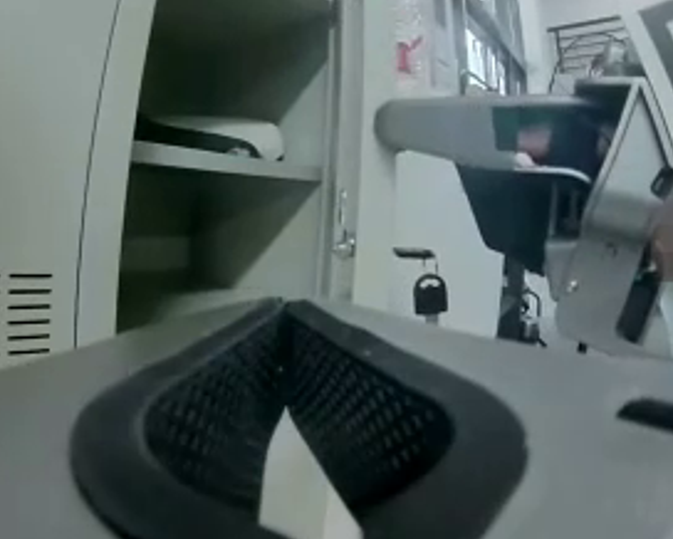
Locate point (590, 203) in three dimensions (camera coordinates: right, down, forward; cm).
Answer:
(9.5, -1.8, 13.0)

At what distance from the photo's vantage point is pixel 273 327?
0.109 m

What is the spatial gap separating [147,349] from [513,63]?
5204 mm

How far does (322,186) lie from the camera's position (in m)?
0.498

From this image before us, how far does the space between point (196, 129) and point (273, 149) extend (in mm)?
117

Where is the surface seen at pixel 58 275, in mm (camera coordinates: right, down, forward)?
(-191, 18, 229)

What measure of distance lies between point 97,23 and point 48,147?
0.101 m

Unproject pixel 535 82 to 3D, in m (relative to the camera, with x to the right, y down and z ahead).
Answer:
(2.997, -2.450, 4.689)

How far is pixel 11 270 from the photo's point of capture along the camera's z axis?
7.99 inches

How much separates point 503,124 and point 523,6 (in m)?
6.265

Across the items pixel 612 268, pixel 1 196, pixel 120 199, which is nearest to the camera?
pixel 612 268

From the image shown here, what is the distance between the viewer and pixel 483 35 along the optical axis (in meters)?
3.203

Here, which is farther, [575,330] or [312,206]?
[312,206]

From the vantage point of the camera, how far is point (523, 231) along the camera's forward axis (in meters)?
0.209

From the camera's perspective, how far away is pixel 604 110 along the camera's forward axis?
4.85 inches

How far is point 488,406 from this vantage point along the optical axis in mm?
71

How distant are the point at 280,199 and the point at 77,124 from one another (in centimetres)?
35.7

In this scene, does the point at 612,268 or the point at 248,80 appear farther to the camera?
the point at 248,80

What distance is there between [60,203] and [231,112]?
0.461 meters

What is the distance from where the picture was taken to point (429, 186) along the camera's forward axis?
21.18 inches

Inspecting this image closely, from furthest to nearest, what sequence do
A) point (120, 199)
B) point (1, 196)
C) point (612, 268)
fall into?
point (120, 199)
point (1, 196)
point (612, 268)

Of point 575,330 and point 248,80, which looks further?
point 248,80

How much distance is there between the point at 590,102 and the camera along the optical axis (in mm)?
125
